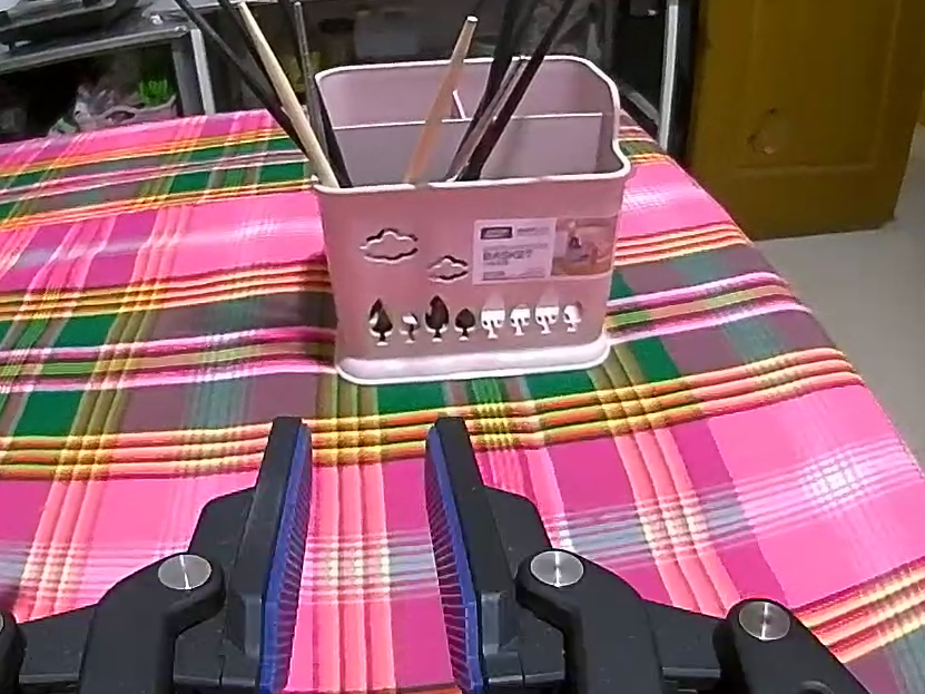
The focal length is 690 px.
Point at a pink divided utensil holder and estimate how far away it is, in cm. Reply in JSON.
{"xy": [450, 277], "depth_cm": 32.5}
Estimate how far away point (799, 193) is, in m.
1.622
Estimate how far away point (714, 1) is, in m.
1.337
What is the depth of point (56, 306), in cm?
44.0
